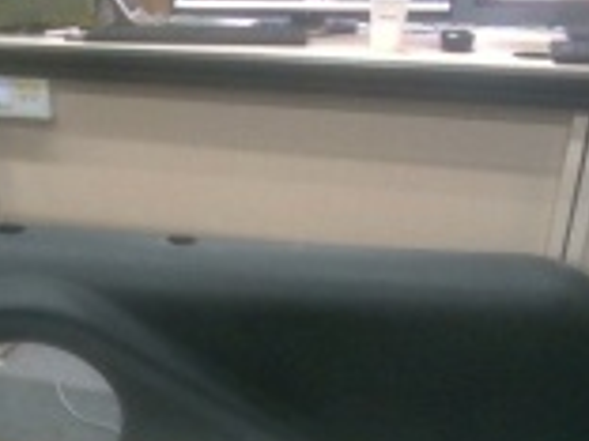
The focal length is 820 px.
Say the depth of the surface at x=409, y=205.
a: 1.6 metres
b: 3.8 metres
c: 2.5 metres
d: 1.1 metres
a

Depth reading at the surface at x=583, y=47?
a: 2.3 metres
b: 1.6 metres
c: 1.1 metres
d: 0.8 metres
b

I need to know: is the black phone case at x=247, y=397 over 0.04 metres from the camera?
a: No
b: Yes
b

